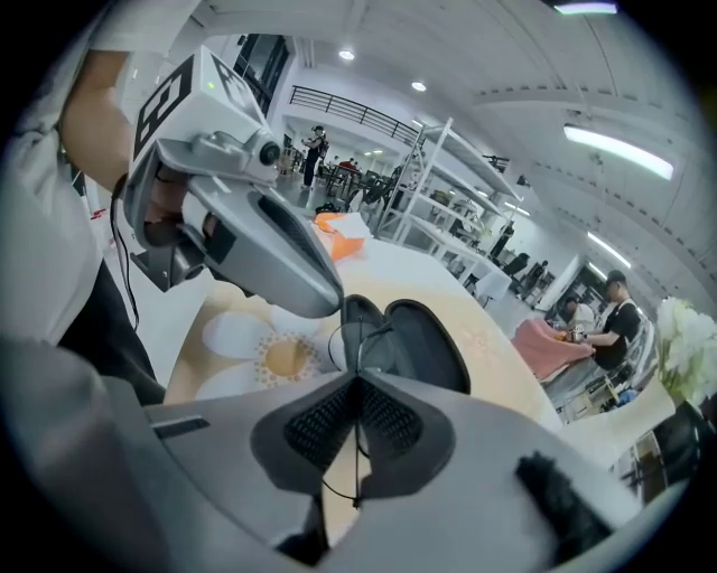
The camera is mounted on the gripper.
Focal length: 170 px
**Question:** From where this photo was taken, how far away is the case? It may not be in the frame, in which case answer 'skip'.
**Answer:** 21.5 cm

